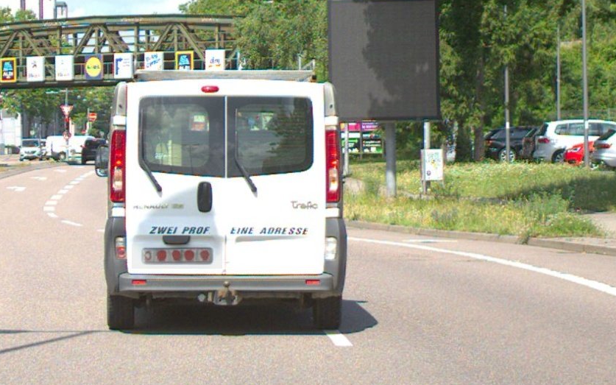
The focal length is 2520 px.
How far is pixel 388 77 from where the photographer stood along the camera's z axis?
55516 mm

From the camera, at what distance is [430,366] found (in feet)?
56.4

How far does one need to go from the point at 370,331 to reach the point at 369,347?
138 centimetres

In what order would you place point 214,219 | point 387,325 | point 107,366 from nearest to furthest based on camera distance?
point 107,366 → point 214,219 → point 387,325

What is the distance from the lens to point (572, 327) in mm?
21014

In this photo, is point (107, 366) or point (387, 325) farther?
point (387, 325)

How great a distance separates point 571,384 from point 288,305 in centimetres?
347

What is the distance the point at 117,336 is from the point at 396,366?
3.11 meters

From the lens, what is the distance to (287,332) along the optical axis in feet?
65.3

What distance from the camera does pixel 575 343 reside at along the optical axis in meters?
19.3

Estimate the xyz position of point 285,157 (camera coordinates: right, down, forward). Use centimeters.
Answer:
(-18, -29, 2081)

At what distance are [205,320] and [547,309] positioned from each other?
361cm

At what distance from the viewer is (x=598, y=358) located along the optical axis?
17831mm

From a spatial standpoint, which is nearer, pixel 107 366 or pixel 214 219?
pixel 107 366

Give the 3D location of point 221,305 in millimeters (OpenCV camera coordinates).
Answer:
(-632, 822, 18527)

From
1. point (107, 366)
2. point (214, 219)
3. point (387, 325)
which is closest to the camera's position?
point (107, 366)

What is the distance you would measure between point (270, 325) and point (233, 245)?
235 cm

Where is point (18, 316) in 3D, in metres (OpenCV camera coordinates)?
(-2.47, 1.05, 21.41)

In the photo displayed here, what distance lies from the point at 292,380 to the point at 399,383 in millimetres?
678

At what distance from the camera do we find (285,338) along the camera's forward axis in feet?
64.0

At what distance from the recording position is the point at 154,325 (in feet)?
66.6

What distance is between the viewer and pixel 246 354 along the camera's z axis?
18.1 meters

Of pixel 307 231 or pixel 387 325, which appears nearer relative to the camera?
pixel 307 231
